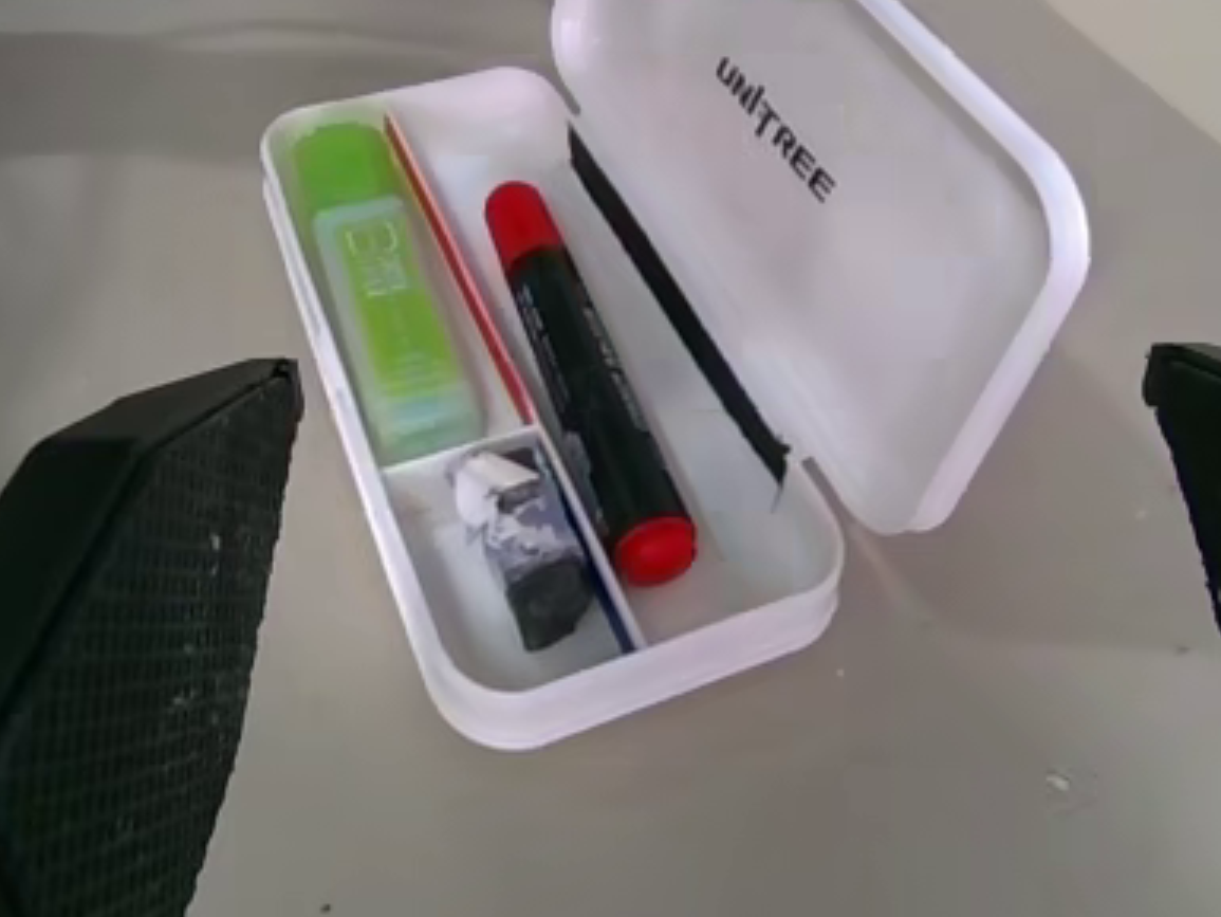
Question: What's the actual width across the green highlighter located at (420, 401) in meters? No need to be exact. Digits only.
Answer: 0.02

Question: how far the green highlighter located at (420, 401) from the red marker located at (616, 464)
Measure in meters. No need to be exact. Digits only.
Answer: 0.05

